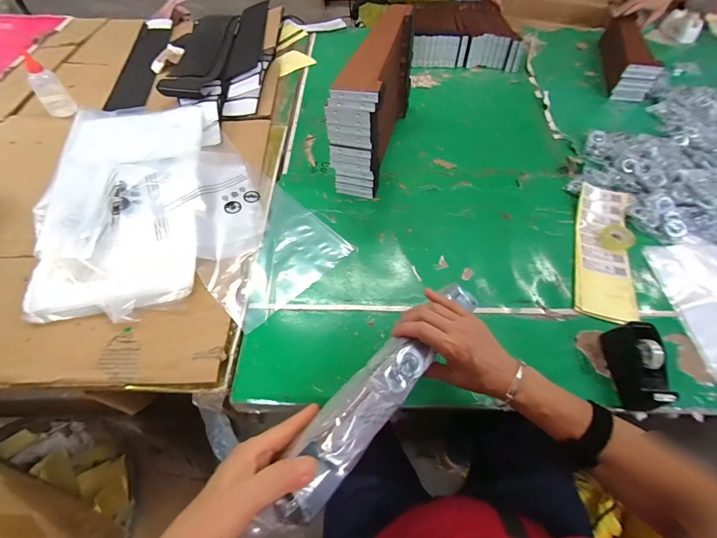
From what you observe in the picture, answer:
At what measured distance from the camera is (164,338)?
1.797ft

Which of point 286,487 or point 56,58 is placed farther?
point 56,58

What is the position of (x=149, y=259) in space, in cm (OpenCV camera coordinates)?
(-36.0, -1.6, 60.0)

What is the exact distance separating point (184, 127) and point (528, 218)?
75.3 centimetres

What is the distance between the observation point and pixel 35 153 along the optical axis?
29.27 inches

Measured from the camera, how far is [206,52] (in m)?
0.949

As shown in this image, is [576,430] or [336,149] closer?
[576,430]

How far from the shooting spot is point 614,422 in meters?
0.385

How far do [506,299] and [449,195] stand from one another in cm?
23.5

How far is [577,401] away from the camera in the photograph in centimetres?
39.6

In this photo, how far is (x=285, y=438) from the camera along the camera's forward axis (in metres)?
0.338

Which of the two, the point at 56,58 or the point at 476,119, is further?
the point at 56,58

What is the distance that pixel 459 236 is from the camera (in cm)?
65.9

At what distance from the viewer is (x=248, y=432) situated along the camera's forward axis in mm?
1009

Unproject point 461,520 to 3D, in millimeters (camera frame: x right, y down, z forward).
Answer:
(123, 299, 415)

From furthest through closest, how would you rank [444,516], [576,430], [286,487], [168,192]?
1. [168,192]
2. [444,516]
3. [576,430]
4. [286,487]

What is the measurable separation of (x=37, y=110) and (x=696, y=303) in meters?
1.407

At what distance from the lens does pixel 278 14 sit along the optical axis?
1007 mm

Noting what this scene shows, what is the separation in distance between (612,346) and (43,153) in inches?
44.61

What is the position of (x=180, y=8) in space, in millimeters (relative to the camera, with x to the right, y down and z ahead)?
(-544, -796, 1066)

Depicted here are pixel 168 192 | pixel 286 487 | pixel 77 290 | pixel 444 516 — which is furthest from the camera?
pixel 168 192

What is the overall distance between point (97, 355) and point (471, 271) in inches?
24.19

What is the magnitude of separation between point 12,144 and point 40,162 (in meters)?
0.092
